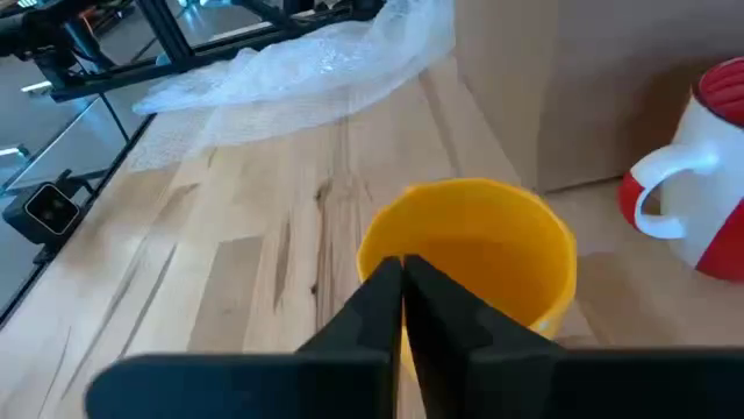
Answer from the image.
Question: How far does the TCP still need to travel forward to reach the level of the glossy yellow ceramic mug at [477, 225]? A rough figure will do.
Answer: It's 8 centimeters.

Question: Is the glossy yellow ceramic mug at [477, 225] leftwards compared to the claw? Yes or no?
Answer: no

